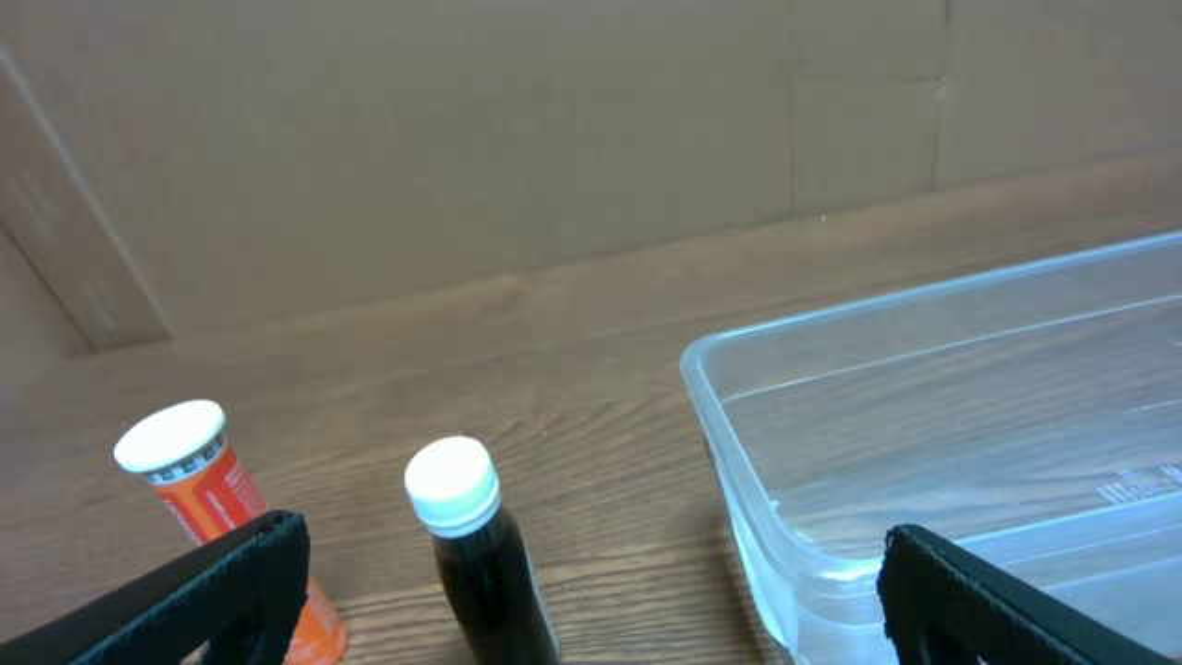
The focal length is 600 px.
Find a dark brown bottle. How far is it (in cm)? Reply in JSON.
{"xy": [453, 486], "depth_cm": 19.5}
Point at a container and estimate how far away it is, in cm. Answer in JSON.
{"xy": [957, 407], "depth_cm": 34.1}
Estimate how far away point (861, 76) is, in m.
0.557
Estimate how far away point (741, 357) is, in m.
0.265
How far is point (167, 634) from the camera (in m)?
0.065
